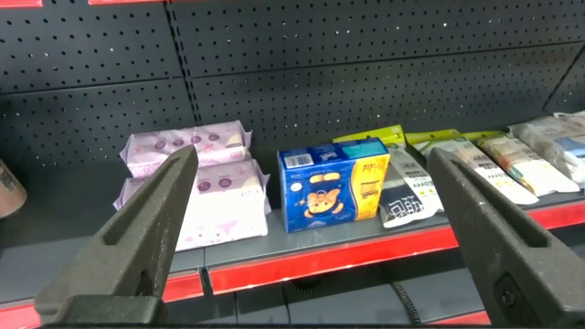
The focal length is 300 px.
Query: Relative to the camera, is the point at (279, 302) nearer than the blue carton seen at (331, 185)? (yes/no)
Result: no
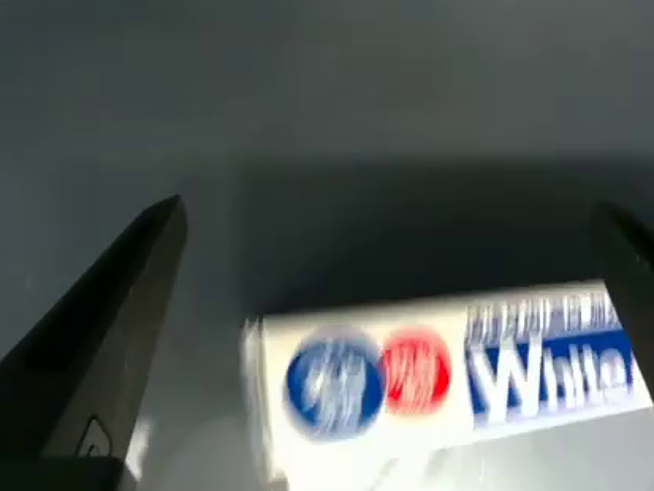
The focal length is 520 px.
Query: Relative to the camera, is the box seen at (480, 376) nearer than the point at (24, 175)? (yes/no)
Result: yes
